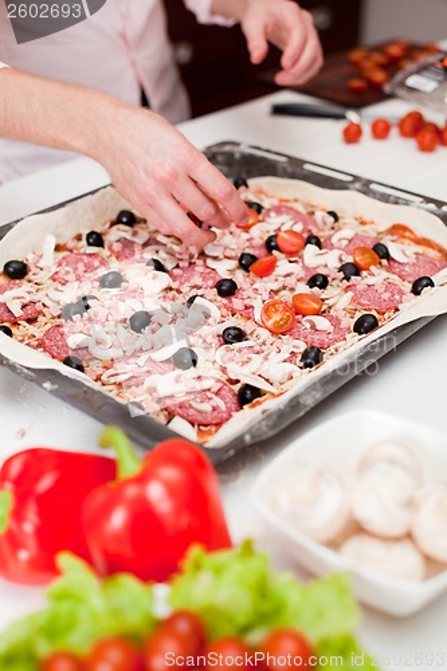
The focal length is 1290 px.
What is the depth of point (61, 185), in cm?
140.2
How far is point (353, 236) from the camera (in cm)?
124.1
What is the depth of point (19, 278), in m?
1.186
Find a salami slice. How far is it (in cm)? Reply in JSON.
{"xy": [207, 407], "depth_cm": 97.1}
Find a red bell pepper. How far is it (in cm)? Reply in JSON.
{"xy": [153, 509], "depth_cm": 75.9}
